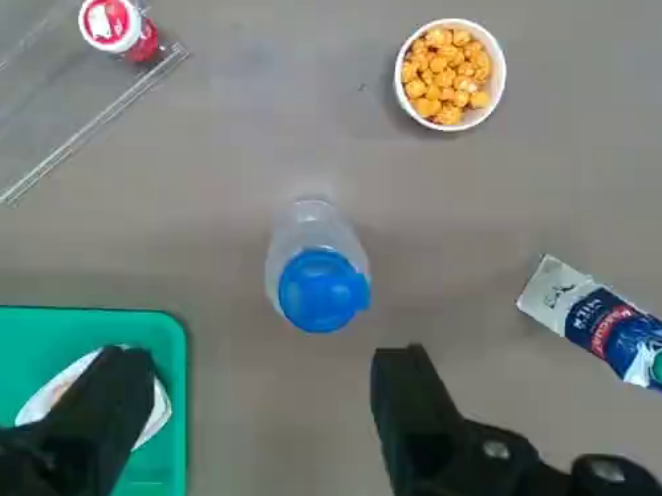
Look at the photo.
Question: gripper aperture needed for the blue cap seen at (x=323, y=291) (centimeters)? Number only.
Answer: 6.1

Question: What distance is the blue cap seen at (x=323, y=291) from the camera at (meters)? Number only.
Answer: 0.370

